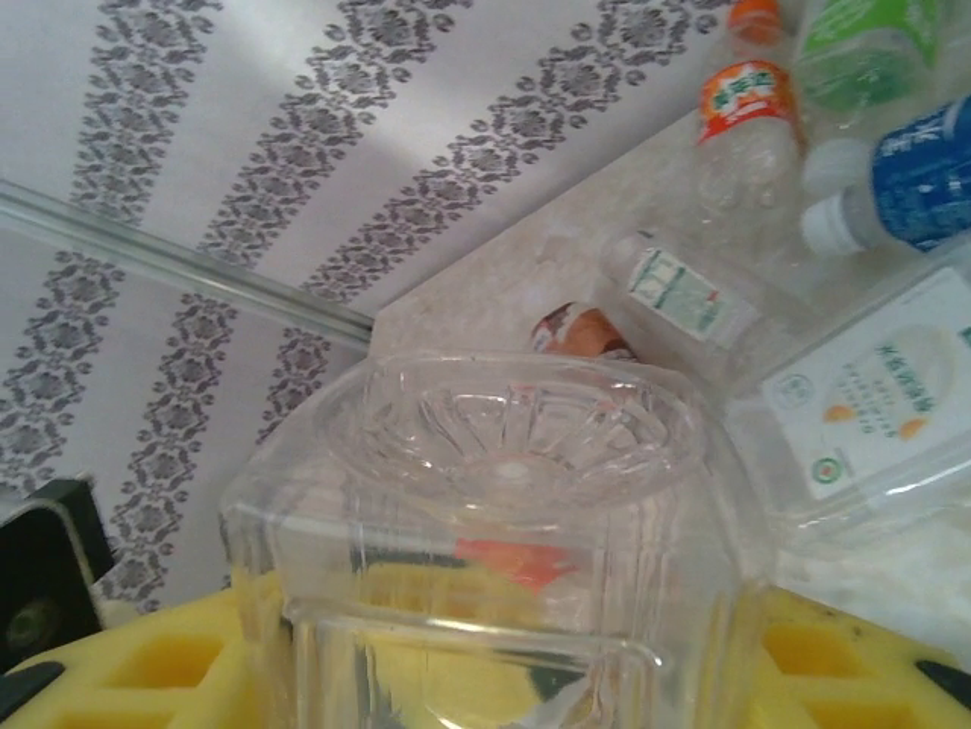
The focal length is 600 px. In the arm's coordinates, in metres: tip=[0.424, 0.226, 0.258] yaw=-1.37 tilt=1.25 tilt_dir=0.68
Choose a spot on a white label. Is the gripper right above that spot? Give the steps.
White label: pixel (882, 394)
Where the gripper would land: (969, 665)
Error right in the picture ≈ 0.008 m, ignoring height (the point only appears left of the landing spot because of the viewpoint)
Error up in the picture ≈ 0.095 m
Picture right, in the arm's axes = (cos(yaw), sin(yaw)) = (cos(-1.37), sin(-1.37)) = (0.199, -0.980)
Picture up, in the arm's axes = (-sin(yaw), cos(yaw)) = (0.980, 0.199)
Move = error right × picture right + error up × picture up = 0.008 × (0.199, -0.980) + 0.095 × (0.980, 0.199) = (0.095, 0.011) m
New position = tip + move = (0.424, 0.226) + (0.095, 0.011) = (0.519, 0.237) m
Distance to move = √(0.095² + 0.011²) = 0.096 m
Lined up (within 0.02 m)? 0.096 ≥ 0.02, so no
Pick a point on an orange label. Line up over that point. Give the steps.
Orange label: pixel (750, 90)
Where the gripper would land: (969, 665)
Error right in the picture ≈ 0.007 m, ignoring height (the point only appears left of the landing spot because of the viewpoint)
Error up in the picture ≈ 0.287 m
Picture right, in the arm's axes = (cos(yaw), sin(yaw)) = (cos(-1.37), sin(-1.37)) = (0.199, -0.980)
Picture up, in the arm's axes = (-sin(yaw), cos(yaw)) = (0.980, 0.199)
Move = error right × picture right + error up × picture up = 0.007 × (0.199, -0.980) + 0.287 × (0.980, 0.199) = (0.283, 0.050) m
New position = tip + move = (0.424, 0.226) + (0.283, 0.050) = (0.707, 0.276) m
Distance to move = √(0.283² + 0.050²) = 0.287 m
Lined up before the move (within 0.02 m)? 0.287 ≥ 0.02, so no
